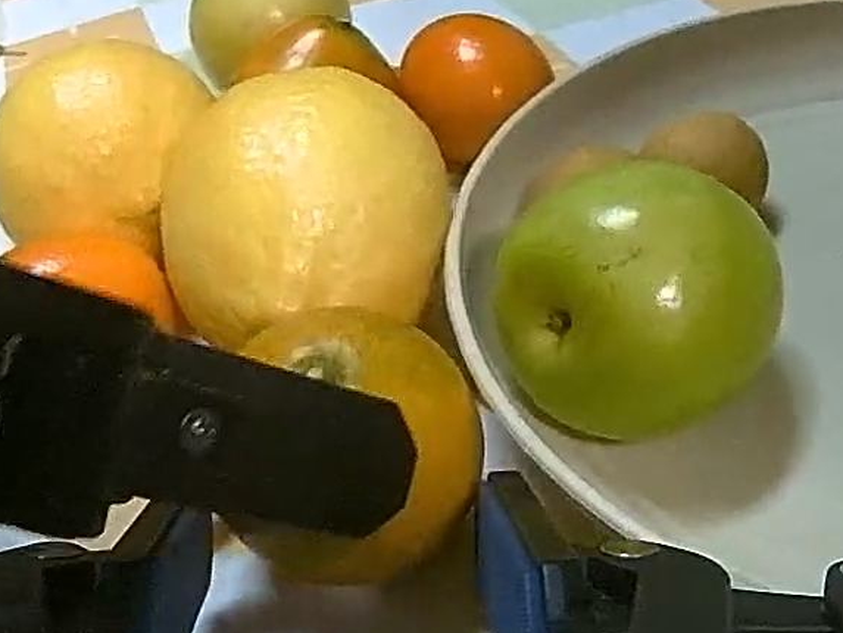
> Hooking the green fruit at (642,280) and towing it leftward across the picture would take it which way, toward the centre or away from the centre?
toward the centre
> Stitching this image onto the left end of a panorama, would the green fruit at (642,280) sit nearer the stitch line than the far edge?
yes
